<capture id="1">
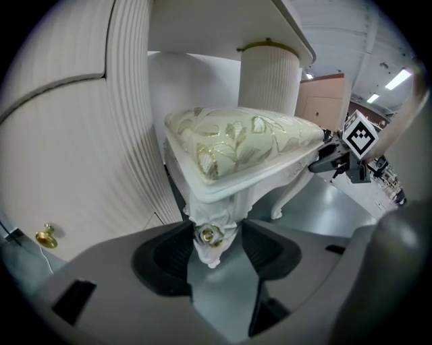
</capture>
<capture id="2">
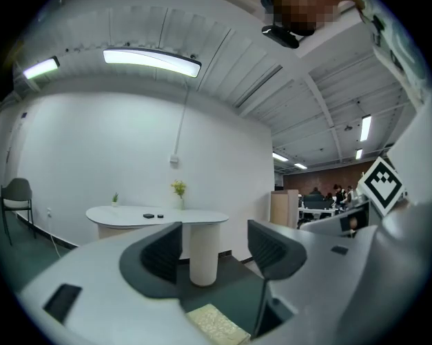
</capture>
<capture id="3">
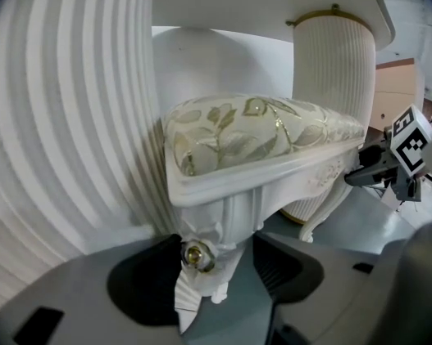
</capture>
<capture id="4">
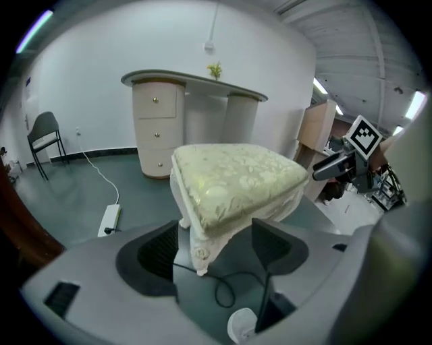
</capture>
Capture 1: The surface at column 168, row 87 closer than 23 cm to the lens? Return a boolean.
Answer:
false
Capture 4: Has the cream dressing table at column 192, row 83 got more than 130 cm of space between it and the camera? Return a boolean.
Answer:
false
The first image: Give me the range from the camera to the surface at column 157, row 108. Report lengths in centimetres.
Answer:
49.5 cm
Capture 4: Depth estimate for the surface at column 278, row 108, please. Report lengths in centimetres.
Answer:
124.1 cm
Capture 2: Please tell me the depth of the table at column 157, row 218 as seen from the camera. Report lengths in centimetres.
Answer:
68.8 cm
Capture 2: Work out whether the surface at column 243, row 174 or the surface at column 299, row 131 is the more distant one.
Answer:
the surface at column 299, row 131
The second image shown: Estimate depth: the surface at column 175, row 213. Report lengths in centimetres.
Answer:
90.1 cm
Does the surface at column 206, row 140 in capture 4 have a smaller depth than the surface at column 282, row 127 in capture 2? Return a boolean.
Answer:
true
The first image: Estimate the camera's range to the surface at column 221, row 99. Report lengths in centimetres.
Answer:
67.7 cm
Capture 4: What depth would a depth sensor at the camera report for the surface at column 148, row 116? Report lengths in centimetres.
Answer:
52.2 cm
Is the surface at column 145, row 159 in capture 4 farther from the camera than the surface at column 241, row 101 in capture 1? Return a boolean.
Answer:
true
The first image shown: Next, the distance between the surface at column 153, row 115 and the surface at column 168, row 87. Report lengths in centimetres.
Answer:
19.7 cm
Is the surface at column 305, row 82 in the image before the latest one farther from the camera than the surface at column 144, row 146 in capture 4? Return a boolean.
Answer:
false
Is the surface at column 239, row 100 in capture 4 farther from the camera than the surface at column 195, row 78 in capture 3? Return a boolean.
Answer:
true
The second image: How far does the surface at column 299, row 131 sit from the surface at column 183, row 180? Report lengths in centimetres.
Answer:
317.0 cm
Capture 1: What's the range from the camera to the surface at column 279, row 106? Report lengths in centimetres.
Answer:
36.1 cm
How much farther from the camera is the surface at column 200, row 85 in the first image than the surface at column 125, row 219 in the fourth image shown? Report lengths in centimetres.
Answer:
11.9 cm
